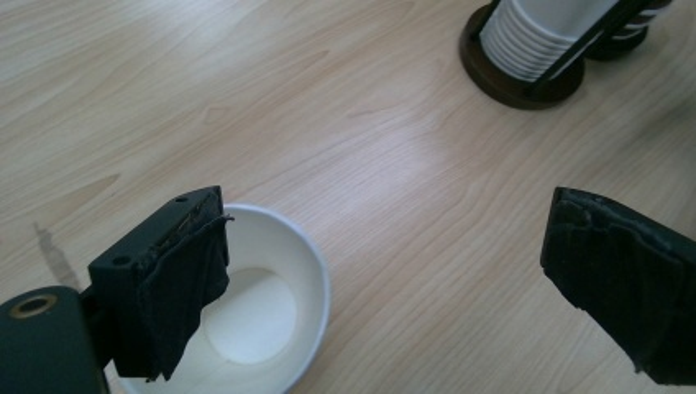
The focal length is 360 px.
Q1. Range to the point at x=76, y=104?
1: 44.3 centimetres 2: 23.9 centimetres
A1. 2: 23.9 centimetres

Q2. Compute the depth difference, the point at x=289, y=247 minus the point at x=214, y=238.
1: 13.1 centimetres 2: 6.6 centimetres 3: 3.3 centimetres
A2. 2: 6.6 centimetres

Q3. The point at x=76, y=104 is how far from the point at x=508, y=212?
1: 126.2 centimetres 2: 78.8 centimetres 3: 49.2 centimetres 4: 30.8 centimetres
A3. 4: 30.8 centimetres

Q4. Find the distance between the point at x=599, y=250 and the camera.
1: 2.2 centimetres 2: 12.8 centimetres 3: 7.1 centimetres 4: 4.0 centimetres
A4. 3: 7.1 centimetres

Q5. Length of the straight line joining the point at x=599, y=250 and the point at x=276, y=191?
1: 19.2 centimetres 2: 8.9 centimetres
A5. 1: 19.2 centimetres

